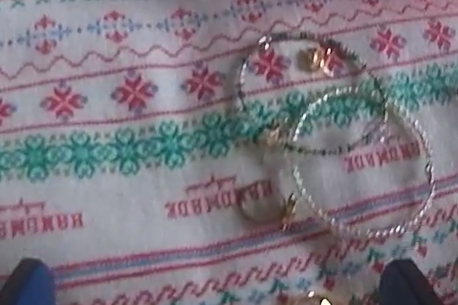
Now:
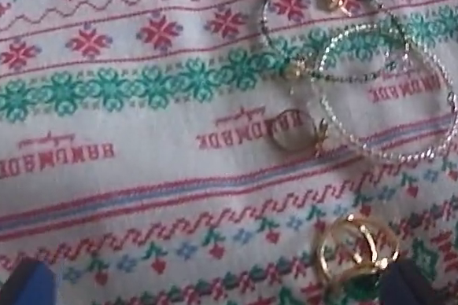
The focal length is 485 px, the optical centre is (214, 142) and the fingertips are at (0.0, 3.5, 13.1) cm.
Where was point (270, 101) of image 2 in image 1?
[241, 169]
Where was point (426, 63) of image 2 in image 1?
[407, 129]
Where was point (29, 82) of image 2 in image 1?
[3, 144]
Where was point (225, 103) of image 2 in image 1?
[196, 170]
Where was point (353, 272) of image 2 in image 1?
out of view
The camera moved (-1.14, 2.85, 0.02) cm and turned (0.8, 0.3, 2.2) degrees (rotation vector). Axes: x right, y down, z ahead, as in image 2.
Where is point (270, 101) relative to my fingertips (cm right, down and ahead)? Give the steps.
Same point in image 1: (241, 169)
Lens distortion: small
Corrected for the turn = (241, 169) rotated by (-0.8, -0.3, -2.2) degrees = (240, 175)
Shift in y = 175 - 101 = 74 px
Pixels from centre = 175 - 142 = 33 px
Depth = (focal length * move down - pixels from centre * move ahead) / shift = (485 * 2.85 - 33 * 0.02) / 74 = (1382.25 - 0.66) / 74 = 1381.59 / 74 = 18.7 cm
Right of the camera = (x - centre x) * depth / focal length = (270 - 214) * 18.7 / 485 = 2.2 cm
Down from the camera = (y - centre y) * depth / focal length = (101 - 142) * 18.7 / 485 = -1.6 cm
From the fingertips = (right, down, depth) - fingertips = (2.2, -1.6, 18.7) - (0.0, 3.5, 13.1) = (2.2, -5.1, 5.6) cm
If I closed now, would that point be between the fingertips? no
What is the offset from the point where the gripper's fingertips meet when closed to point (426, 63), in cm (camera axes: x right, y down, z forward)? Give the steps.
Same point in image 1: (407, 129)
Lens distortion: too large to triangulate
Depth by eye ≈ 19.6 cm
Right of the camera ≈ 9.3 cm
Down from the camera ≈ -3.5 cm
From the fingertips = (right, down, depth) - fingertips = (9.3, -3.5, 19.6) - (0.0, 3.5, 13.1) = (9.3, -7.0, 6.5) cm
If I closed now, would that point be between the fingertips? no
